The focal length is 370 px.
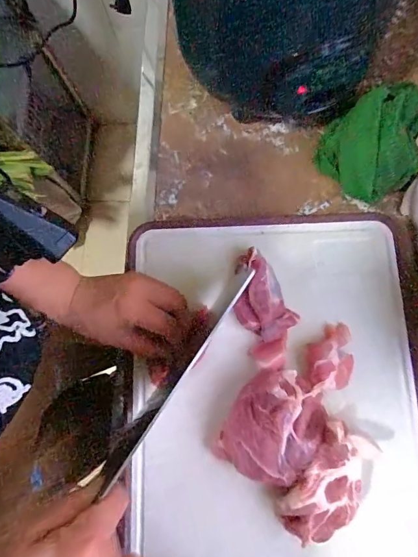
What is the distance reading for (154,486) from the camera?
1.237 ft

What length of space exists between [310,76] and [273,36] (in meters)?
0.06

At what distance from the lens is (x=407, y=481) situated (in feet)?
1.20

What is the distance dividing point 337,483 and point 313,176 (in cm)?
31.9

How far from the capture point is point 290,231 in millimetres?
411

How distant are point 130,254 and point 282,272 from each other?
17.2 cm

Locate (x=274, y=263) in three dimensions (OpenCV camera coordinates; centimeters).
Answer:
(7.2, -1.7, 40.4)

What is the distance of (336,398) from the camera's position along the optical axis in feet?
1.23

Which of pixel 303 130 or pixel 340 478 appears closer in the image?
pixel 340 478

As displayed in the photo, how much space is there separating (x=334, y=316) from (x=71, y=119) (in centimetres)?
87.2

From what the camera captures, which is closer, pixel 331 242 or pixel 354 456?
pixel 354 456

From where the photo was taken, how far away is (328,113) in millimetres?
439

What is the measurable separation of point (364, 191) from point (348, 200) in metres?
0.02

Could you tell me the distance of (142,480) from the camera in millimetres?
379

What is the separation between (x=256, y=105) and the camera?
0.44 m

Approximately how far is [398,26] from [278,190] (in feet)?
0.88

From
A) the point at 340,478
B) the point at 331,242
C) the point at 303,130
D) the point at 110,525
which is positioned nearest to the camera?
the point at 110,525

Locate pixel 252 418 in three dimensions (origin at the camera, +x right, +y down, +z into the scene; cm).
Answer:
(3.9, 12.6, 34.0)

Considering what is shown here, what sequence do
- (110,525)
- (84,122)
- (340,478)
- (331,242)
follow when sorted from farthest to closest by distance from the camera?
(84,122), (331,242), (340,478), (110,525)

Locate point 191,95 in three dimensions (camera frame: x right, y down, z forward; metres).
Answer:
(-0.023, -0.236, 0.463)

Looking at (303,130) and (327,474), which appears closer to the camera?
(327,474)

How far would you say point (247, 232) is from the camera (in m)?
0.41

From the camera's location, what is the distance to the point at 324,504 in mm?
330
